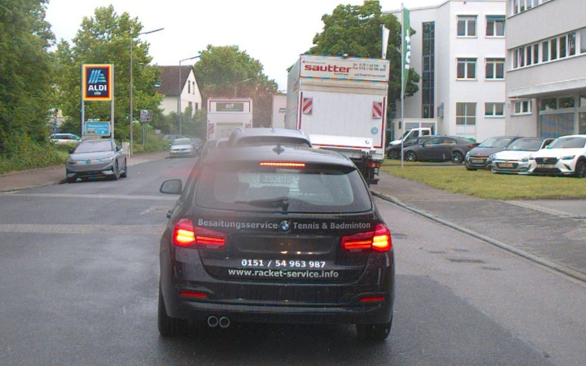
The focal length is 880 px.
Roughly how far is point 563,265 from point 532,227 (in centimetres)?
464

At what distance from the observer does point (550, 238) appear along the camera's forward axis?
14.7 m

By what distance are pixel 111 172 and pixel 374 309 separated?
26811 millimetres

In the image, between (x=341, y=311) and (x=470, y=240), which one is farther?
(x=470, y=240)

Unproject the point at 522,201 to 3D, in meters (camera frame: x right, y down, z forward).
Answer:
(5.40, 0.39, 21.31)

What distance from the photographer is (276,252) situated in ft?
19.7

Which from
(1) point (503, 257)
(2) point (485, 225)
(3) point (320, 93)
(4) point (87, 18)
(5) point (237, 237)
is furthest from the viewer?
(4) point (87, 18)

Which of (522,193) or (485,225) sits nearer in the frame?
(485,225)

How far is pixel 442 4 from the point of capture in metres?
79.8

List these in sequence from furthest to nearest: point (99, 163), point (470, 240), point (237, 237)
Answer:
1. point (99, 163)
2. point (470, 240)
3. point (237, 237)

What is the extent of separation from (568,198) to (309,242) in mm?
16680

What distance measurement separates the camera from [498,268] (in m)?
11.2

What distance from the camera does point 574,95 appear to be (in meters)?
52.8

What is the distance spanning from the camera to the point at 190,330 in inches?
232

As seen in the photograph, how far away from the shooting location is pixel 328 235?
6.04 m

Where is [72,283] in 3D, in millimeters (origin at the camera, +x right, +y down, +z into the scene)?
(-2282, 996, 9019)

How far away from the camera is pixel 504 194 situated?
22379 millimetres

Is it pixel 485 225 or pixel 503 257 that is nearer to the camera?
pixel 503 257

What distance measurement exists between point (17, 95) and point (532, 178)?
20.9 m

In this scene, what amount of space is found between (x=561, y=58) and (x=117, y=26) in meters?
36.3

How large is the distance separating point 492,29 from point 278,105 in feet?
116

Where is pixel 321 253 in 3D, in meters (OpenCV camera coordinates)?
(0.19, 0.46, 6.11)

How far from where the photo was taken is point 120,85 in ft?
232
